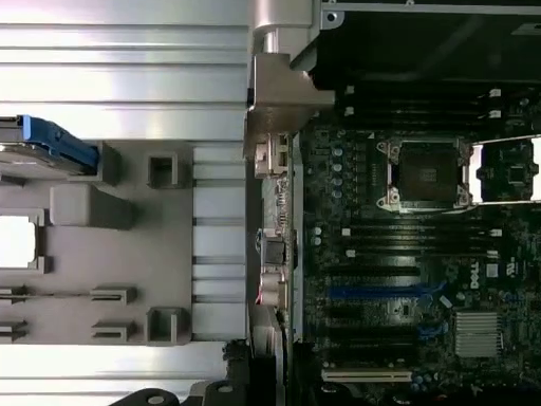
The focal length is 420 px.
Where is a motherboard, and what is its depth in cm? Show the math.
Pixel: (435, 271)
Opposite edges: (433, 133), (439, 391)
Size in the image = sqrt((439 - 433)**2 + (391 - 133)**2) = 258 px
Real size ~ 25.8 cm
Distance = focal length * real size / size in the image = 420 * 25.8 / 258 = 42.0 cm
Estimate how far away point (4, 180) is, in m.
0.40
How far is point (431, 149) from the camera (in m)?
0.41
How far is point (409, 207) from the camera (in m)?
0.41
